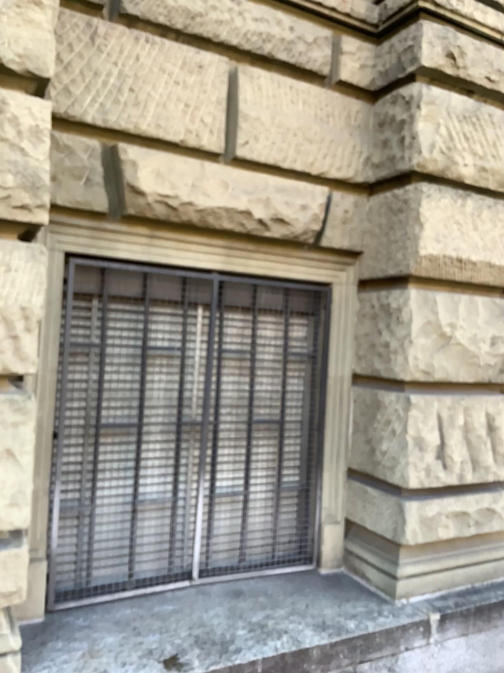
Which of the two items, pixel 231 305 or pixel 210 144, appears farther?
pixel 231 305

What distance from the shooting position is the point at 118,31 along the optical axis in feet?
7.89

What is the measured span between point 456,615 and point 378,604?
0.42 metres

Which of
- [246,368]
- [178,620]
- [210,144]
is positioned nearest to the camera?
[178,620]

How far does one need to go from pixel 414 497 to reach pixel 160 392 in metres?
1.34

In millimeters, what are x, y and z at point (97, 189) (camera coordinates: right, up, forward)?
(-648, 588, 2385)

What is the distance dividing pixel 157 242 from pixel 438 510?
1879mm

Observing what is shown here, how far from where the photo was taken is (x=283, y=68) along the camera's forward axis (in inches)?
111

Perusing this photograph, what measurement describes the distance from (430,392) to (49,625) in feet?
6.49

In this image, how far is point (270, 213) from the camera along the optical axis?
2689 mm

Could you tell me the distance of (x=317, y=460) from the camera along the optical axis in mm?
3189

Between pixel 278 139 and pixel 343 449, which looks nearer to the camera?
pixel 278 139

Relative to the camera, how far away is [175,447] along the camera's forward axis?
2.85m

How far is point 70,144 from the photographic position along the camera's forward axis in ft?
7.58

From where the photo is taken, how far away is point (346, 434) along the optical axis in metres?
3.08

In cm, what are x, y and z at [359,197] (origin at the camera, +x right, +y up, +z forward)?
(57, 69, 298)

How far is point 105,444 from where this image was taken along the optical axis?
2.63 metres

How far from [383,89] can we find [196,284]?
1414mm

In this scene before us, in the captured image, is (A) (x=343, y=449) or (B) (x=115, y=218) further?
(A) (x=343, y=449)

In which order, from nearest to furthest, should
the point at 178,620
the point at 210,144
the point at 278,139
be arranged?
1. the point at 178,620
2. the point at 210,144
3. the point at 278,139

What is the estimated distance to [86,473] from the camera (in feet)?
8.46

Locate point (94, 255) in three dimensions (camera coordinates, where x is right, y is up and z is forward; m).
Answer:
(-0.69, 0.32, 2.48)

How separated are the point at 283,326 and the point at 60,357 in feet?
3.91
